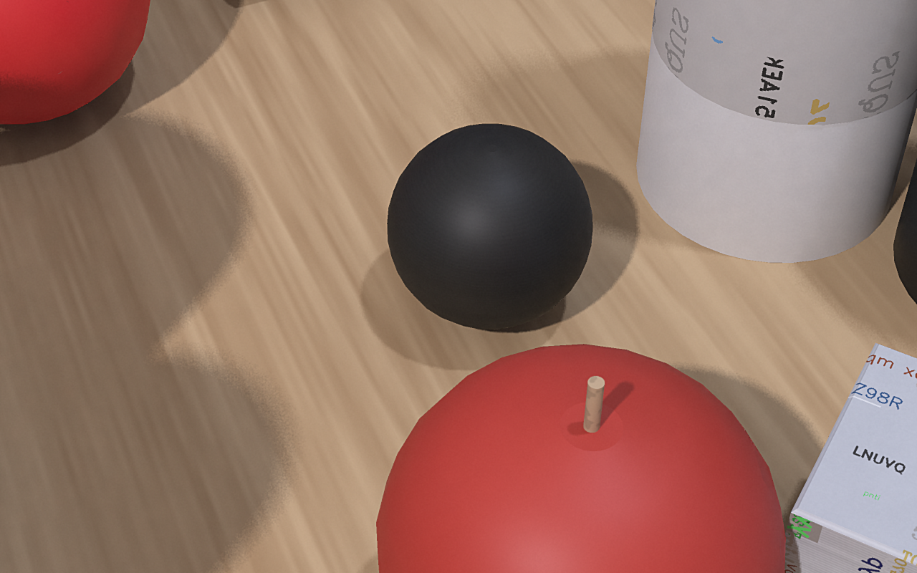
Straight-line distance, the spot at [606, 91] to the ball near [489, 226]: 10 cm.
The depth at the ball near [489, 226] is 31 cm.
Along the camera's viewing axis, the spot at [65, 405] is 32 cm out.
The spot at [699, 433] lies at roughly 24 cm from the camera.
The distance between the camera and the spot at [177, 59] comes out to 40 cm.
